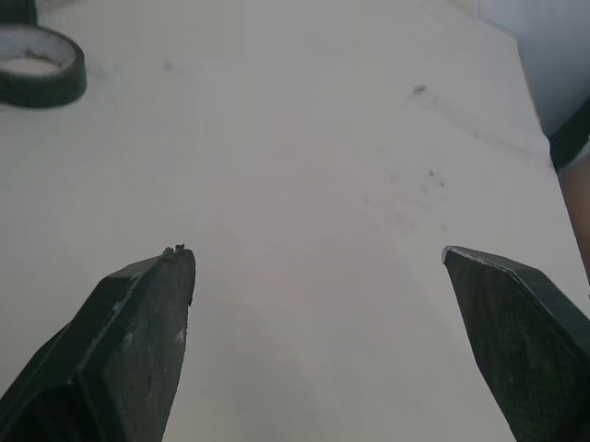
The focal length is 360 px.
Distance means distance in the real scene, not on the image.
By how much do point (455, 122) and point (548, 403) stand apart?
30.6 cm

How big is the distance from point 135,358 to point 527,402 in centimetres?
7.1

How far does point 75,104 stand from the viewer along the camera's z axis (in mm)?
188

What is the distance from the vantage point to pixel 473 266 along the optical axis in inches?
3.31

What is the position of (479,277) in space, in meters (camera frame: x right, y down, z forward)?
(0.042, 0.012, 0.081)

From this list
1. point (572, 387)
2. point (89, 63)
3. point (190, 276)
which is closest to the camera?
point (572, 387)

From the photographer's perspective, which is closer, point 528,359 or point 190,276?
point 528,359

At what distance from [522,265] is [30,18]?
278mm

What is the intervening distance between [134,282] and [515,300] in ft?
0.24

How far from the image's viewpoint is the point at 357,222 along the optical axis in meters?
0.20

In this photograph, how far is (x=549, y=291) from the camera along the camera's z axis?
65 mm

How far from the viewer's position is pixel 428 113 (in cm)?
31.5

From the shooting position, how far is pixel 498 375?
0.07 meters

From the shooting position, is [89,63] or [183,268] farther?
[89,63]

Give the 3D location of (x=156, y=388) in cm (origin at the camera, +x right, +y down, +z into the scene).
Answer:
(-2.7, 3.2, 7.0)

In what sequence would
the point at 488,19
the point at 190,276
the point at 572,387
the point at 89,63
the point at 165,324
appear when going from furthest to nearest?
the point at 488,19 → the point at 89,63 → the point at 190,276 → the point at 165,324 → the point at 572,387

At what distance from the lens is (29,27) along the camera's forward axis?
0.655 ft

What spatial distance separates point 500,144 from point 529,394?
0.32 m

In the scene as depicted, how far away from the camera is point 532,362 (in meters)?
0.06

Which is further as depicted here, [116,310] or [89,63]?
[89,63]

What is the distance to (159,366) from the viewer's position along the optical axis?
72 millimetres

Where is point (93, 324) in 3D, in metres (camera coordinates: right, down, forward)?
(-0.033, 0.017, 0.058)

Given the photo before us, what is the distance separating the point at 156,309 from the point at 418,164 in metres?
0.23
